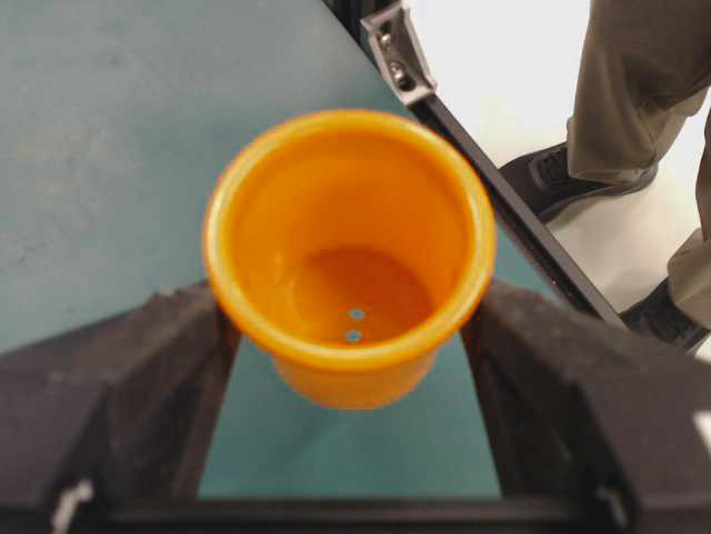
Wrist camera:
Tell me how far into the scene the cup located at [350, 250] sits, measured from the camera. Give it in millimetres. Roughly 158 millimetres from the viewpoint.
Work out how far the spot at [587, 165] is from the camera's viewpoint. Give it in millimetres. 1002 millimetres, roughly.
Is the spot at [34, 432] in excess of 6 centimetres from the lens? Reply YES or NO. YES
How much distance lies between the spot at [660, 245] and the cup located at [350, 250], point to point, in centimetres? Around 119.3 centimetres.
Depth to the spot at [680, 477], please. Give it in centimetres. Approximately 8.2 centimetres.
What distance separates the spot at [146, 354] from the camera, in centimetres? It's about 11.0 centimetres away.
